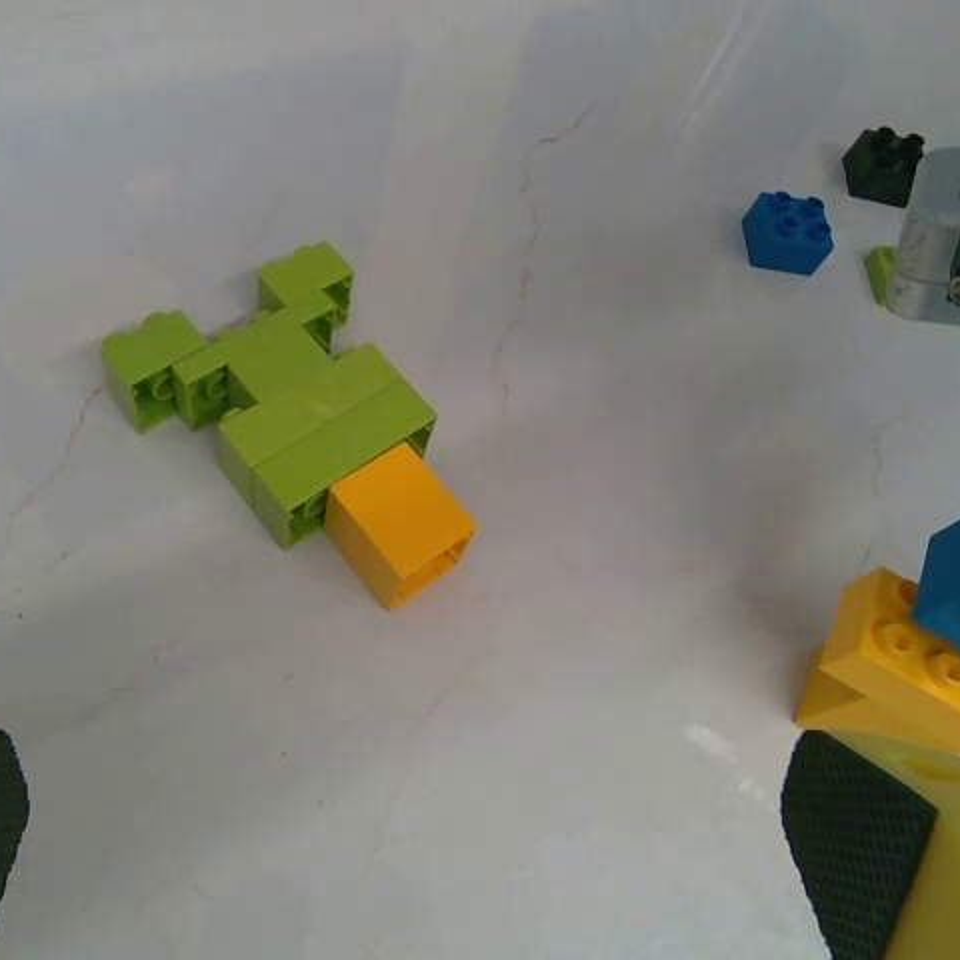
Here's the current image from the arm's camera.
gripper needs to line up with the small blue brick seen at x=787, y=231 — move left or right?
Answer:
right
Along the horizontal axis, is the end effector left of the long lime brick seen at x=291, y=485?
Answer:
no
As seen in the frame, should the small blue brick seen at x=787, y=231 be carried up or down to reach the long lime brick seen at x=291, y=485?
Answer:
down
